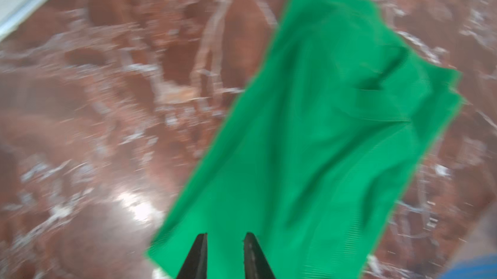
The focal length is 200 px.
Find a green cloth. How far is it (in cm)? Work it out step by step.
Pixel: (345, 107)
Edges: (226, 120), (390, 209)
Size in pixels = √((390 - 226)² + (209 - 120)²) = 187 px
True size ≈ 17.4 cm
Distance from the camera = focal length · true size / size in pixels = 200 · 17.4 / 187 = 18.6 cm
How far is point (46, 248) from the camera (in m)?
0.166
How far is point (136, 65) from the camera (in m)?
0.177
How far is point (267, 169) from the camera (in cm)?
17.9
